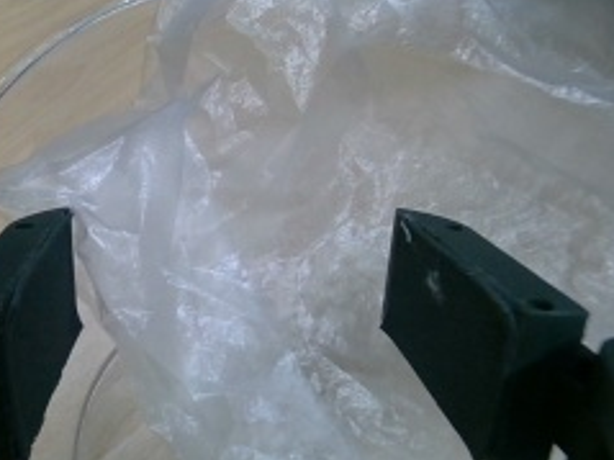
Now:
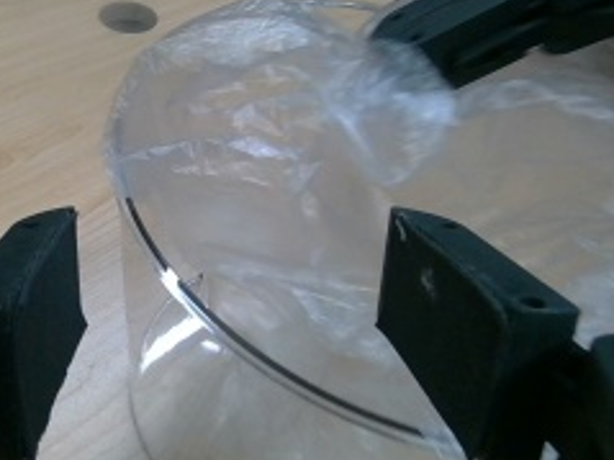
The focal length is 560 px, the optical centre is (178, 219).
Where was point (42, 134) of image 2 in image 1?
out of view
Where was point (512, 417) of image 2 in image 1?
on the gripper
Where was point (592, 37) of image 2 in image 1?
moved
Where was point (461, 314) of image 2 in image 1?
on the gripper
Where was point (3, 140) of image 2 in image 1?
out of view
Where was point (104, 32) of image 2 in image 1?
out of view
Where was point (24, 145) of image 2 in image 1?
out of view
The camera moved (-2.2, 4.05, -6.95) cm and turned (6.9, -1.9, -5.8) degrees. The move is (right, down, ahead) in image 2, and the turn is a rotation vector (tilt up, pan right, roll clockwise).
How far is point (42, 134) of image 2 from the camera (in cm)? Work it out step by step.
Match in image 1: out of view, so can't triangulate
Estimated depth ≈ 37.3 cm
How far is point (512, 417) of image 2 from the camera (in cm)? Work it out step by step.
Match in image 1: it moves with the camera, so can't triangulate
Estimated depth ≈ 7.2 cm
